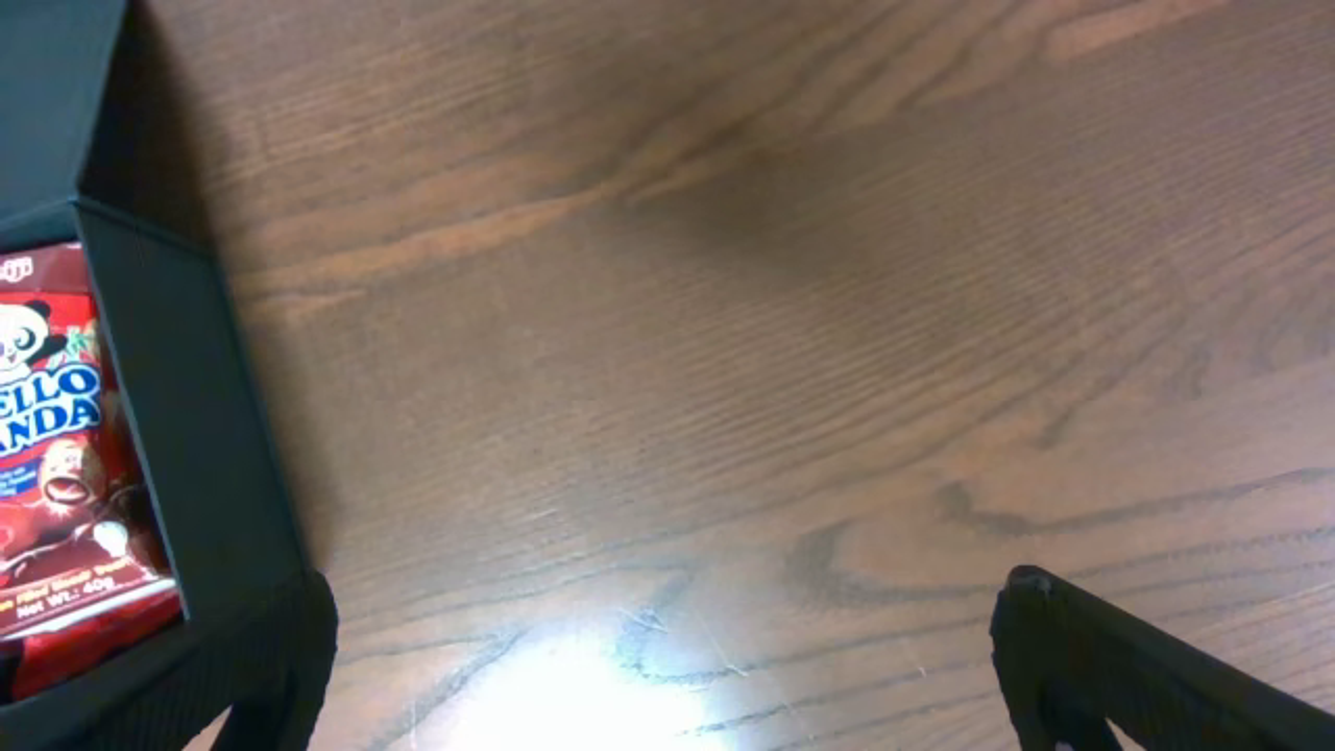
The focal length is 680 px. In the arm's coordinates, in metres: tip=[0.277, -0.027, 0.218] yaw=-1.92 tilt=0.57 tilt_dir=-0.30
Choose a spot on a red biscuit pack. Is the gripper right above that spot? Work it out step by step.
Red biscuit pack: pixel (80, 566)
Going straight down, the gripper lands at: (677, 513)
Offset right in the picture ≈ -0.215 m
Offset up in the picture ≈ -0.015 m
Picture right, in the arm's axes = (cos(yaw), sin(yaw)) = (cos(-1.92), sin(-1.92)) = (-0.342, -0.940)
Picture up, in the arm's axes = (-sin(yaw), cos(yaw)) = (0.940, -0.342)
Move = offset right · picture right + offset up · picture up = -0.215 · (-0.342, -0.940) + (-0.015) · (0.940, -0.342) = (0.059, 0.207) m
New position = tip + move = (0.277, -0.027) + (0.059, 0.207) = (0.336, 0.180) m
Length of the move = √(0.059² + 0.207²) = 0.215 m
Lined up (within 0.02 m)? 0.215 ≥ 0.02, so no
